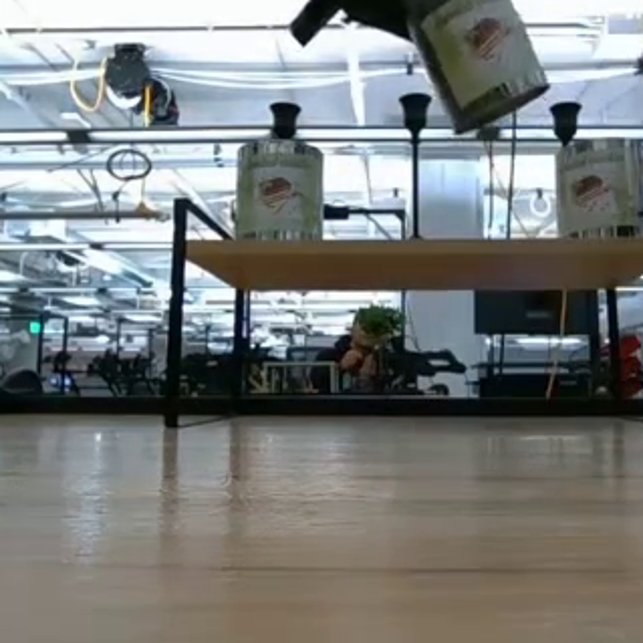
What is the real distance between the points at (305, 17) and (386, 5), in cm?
6.9
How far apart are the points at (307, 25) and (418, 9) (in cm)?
9.6
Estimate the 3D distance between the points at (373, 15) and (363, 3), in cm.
1.2
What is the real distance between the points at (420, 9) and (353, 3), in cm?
5.2
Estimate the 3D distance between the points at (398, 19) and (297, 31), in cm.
9.1
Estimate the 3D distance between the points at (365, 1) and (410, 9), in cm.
3.5
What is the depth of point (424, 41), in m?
0.511
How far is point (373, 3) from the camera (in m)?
0.492
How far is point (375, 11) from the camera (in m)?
0.491
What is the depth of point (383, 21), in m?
0.499
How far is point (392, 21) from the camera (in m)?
0.497
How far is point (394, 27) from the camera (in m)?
0.503
